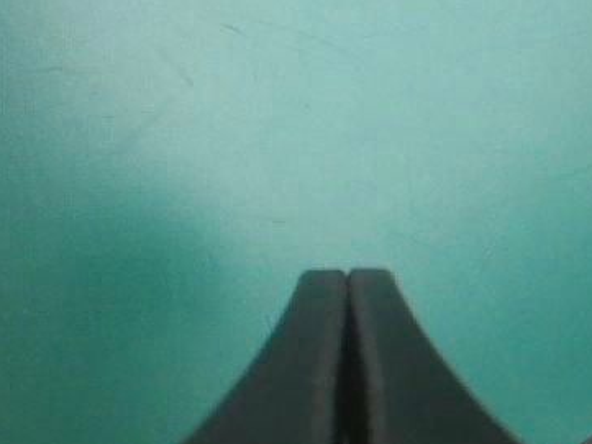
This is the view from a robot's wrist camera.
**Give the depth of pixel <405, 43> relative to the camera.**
The depth is 30.4 cm.

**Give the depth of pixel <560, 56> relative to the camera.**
The depth is 32.0 cm.

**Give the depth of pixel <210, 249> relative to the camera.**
The depth is 29.2 cm.

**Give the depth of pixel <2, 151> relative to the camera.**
The depth is 27.7 cm.

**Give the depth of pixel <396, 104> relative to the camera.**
The depth is 30.4 cm.

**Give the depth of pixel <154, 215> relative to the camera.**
The depth is 28.7 cm.

